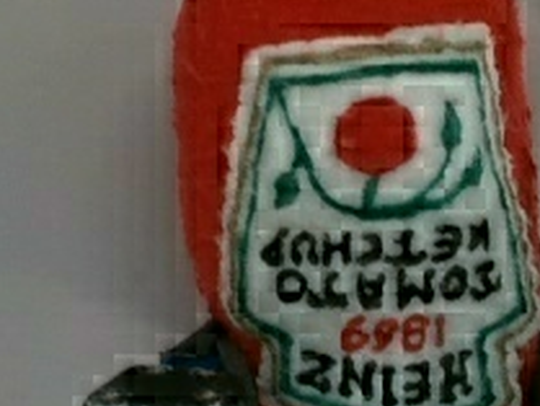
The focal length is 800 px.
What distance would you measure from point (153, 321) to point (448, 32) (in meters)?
0.094

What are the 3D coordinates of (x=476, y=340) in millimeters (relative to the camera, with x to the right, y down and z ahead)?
(39, 26, 155)

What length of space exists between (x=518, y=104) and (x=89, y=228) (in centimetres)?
9.8

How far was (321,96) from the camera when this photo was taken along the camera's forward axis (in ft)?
0.495

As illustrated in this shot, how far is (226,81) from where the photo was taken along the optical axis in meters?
0.151

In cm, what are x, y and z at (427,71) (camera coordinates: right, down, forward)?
(2.9, -2.5, 15.1)

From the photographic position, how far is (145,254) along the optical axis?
188 mm

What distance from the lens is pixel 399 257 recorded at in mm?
153

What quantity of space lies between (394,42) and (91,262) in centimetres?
8.6

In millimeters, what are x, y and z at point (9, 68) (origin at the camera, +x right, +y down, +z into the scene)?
(-60, -31, 180)

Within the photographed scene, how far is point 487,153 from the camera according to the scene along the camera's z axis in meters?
0.153

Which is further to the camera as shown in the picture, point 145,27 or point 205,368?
point 145,27

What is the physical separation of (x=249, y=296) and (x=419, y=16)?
6.2cm

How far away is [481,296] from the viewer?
0.507 ft

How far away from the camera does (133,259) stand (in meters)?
0.187

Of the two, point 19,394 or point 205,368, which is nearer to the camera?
point 205,368

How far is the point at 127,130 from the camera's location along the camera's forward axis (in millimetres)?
184

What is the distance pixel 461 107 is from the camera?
0.152 meters
